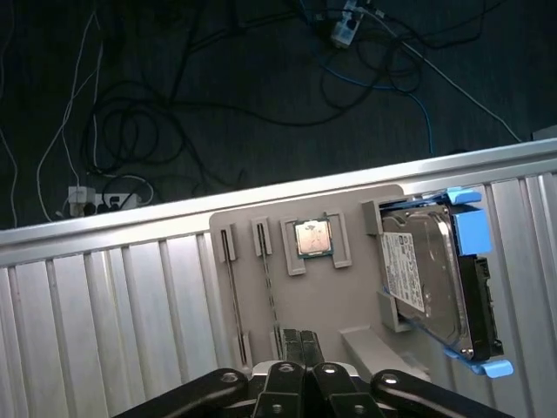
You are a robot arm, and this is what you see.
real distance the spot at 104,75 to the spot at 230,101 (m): 0.451
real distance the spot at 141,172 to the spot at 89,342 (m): 0.905
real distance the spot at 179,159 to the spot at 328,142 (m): 0.513
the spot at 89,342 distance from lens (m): 0.354
